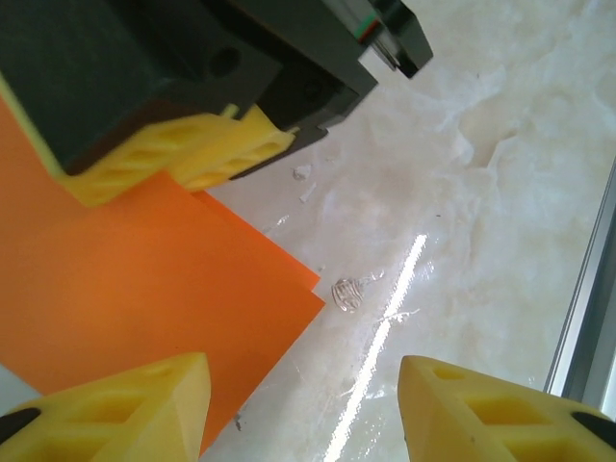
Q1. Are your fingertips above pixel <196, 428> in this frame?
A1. yes

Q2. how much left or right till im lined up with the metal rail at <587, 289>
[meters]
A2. 0.143m to the right

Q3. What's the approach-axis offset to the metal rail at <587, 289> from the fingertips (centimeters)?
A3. 8.9cm

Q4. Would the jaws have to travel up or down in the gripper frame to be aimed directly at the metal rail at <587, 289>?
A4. down

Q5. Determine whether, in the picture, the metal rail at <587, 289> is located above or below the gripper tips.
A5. above

